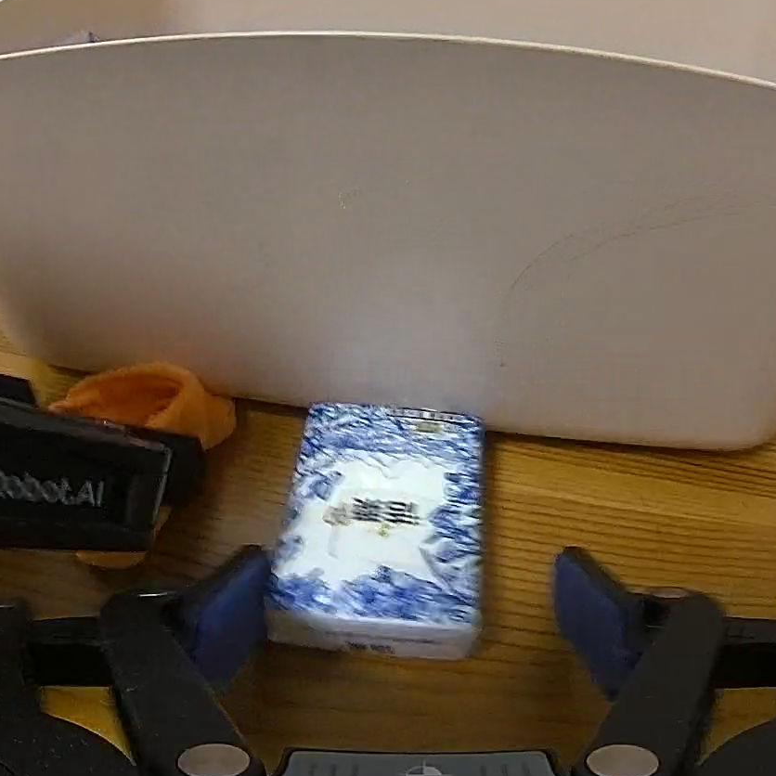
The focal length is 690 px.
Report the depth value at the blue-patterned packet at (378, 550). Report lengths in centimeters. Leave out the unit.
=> 13.9
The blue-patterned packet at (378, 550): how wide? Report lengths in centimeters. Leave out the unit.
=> 4.2
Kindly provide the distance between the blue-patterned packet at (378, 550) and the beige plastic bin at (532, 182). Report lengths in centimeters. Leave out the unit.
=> 8.0
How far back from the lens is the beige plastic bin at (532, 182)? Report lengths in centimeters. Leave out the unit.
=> 13.0
